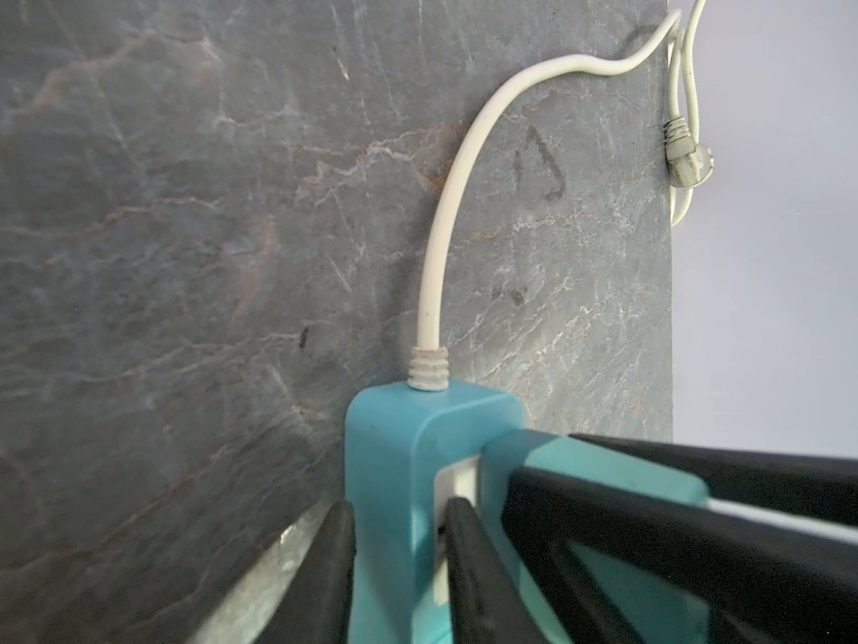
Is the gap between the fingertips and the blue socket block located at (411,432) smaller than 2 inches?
Yes
